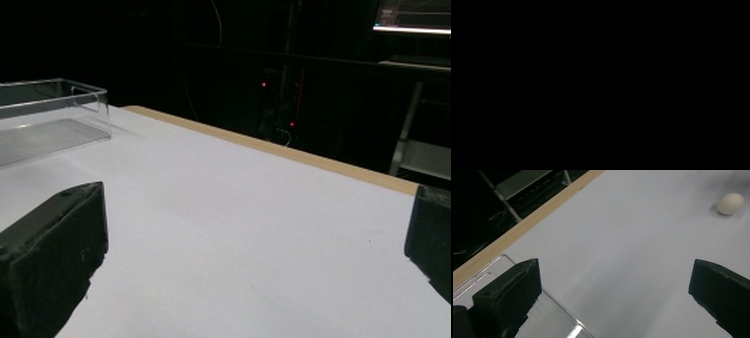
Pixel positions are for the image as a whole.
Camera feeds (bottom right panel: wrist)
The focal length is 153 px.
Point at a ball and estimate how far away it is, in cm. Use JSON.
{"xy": [730, 203], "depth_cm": 28.3}
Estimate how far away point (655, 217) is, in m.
0.345
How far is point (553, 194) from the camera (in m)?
1.880
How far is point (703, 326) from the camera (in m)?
0.207
